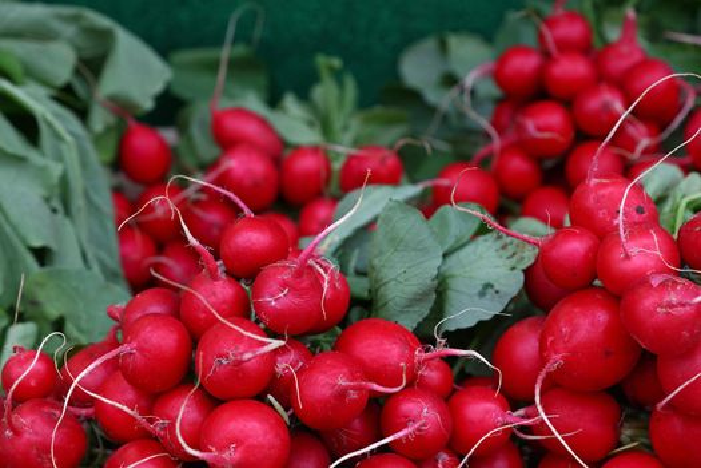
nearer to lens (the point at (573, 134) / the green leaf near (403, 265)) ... green leaf near (403, 265)
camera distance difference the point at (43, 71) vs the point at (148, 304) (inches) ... 8.0
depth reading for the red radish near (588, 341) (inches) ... 17.6
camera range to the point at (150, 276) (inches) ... 26.2
